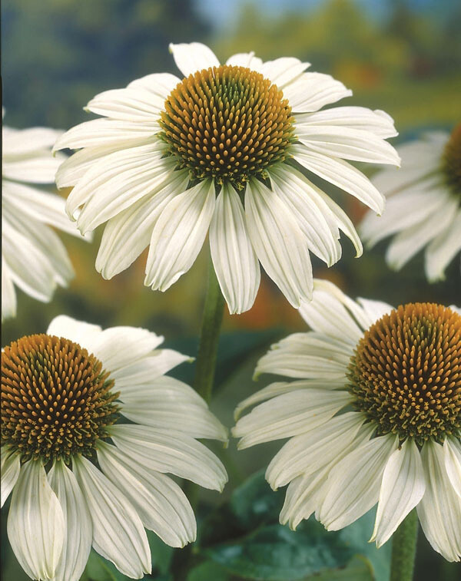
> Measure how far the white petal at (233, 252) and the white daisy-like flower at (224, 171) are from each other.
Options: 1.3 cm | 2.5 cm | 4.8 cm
2.5 cm
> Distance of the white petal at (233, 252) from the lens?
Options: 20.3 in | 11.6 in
11.6 in
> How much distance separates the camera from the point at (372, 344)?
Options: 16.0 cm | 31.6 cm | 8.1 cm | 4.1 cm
31.6 cm
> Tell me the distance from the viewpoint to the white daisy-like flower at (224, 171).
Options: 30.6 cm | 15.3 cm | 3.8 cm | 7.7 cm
30.6 cm
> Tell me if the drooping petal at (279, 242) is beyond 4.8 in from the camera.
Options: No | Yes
Yes
